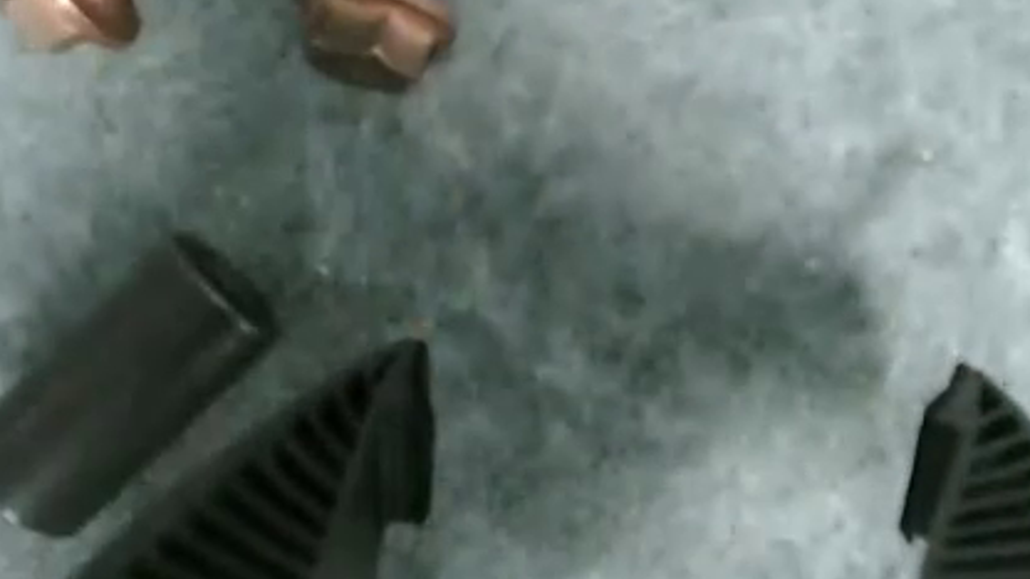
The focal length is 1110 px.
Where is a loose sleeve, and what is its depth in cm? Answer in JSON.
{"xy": [102, 387], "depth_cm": 12.7}
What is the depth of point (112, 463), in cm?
12.9
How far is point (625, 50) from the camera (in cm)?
14.0
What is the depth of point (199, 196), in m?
0.141
